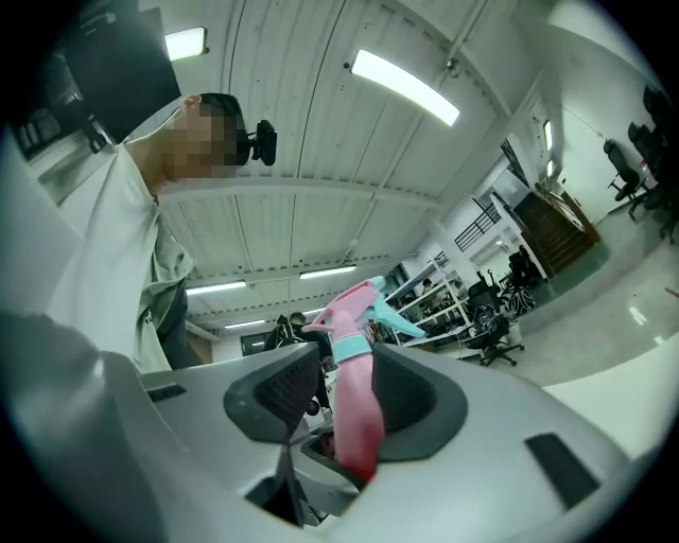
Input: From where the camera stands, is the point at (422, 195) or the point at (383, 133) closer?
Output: I'd say the point at (383, 133).
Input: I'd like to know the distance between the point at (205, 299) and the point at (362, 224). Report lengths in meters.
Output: It comes to 3.67 metres.
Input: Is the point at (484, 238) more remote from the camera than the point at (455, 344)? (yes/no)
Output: yes
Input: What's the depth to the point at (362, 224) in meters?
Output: It's about 2.67 metres away.
